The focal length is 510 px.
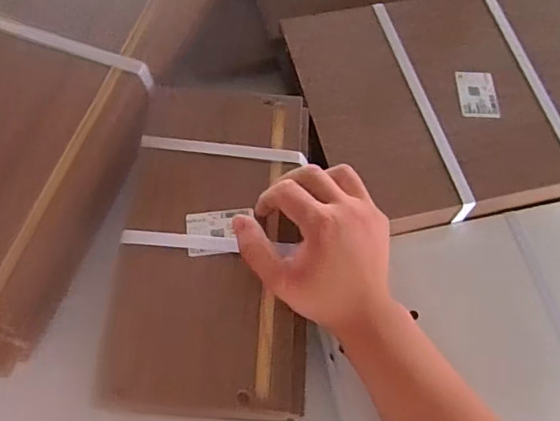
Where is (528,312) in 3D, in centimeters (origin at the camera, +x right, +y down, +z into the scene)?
(23.6, 9.7, 48.8)

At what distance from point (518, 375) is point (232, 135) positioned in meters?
0.351

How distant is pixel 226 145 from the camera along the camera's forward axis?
0.482 meters

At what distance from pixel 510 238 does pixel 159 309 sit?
1.135 ft

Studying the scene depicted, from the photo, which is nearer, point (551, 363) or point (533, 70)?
point (551, 363)

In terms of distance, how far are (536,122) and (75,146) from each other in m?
0.448

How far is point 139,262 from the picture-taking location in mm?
429

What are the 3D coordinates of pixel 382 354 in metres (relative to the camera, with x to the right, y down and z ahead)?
(0.075, 0.105, 0.377)

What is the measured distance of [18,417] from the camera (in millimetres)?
513

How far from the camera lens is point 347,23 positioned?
1.894 ft

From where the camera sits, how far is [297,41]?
0.575 meters

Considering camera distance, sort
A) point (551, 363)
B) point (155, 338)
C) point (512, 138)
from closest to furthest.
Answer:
point (155, 338)
point (551, 363)
point (512, 138)

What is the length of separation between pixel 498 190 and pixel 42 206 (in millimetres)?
429

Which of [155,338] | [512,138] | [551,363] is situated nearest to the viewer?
[155,338]

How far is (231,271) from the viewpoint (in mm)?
432

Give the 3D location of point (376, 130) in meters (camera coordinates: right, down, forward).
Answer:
(0.102, -0.085, 0.546)

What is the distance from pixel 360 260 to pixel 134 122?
9.98 inches

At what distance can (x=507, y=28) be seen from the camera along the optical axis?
0.576 metres

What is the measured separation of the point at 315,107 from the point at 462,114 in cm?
15.4

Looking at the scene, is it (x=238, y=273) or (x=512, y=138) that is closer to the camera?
(x=238, y=273)

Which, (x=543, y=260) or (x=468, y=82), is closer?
(x=543, y=260)

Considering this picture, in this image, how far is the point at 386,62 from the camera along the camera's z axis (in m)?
0.556

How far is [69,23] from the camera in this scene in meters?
0.523
